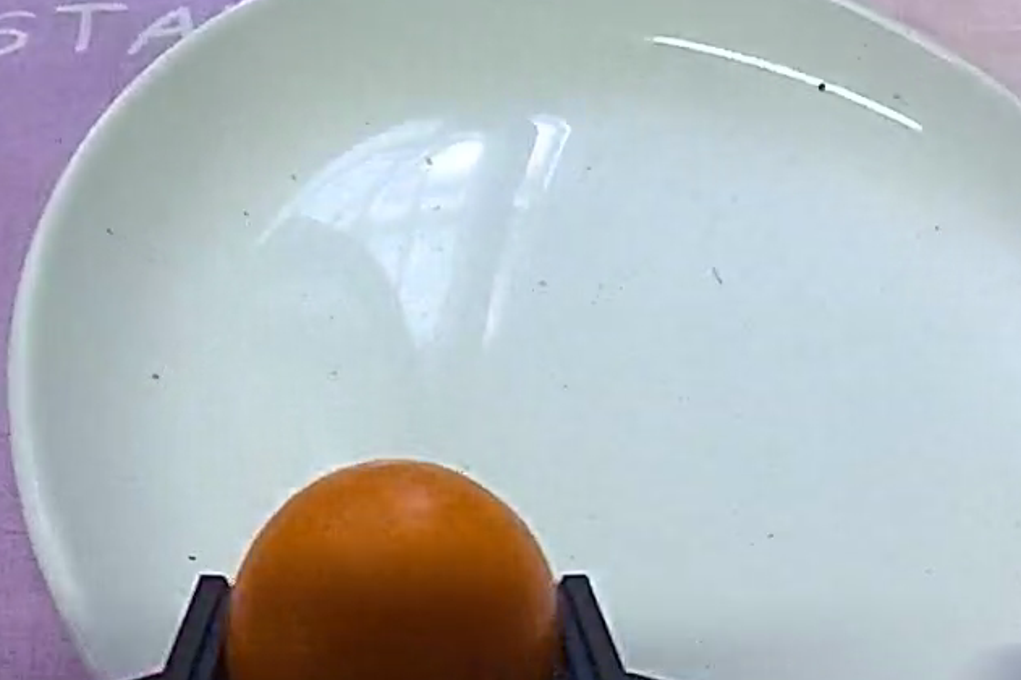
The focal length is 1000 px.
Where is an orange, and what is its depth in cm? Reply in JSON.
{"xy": [390, 622], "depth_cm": 9.6}
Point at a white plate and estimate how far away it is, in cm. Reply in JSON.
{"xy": [804, 344], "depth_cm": 20.1}
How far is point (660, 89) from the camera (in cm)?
24.4
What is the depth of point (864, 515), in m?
0.176
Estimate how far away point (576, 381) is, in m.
0.191
